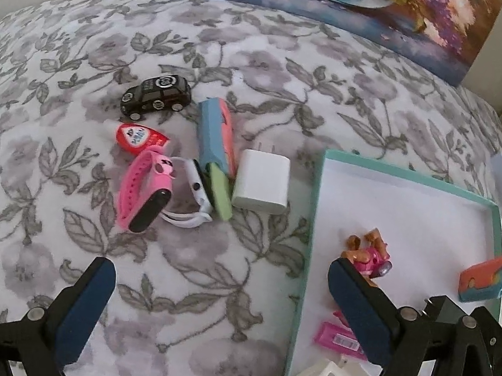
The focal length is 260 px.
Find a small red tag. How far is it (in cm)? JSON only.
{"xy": [138, 139], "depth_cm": 21.1}
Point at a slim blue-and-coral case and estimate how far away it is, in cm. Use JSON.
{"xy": [215, 135], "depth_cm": 19.2}
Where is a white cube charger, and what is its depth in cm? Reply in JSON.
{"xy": [262, 182], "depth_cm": 19.2}
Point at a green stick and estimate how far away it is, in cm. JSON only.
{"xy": [219, 189], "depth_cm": 18.5}
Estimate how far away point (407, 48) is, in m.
0.29
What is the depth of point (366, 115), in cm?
25.1
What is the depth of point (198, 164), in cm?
19.2
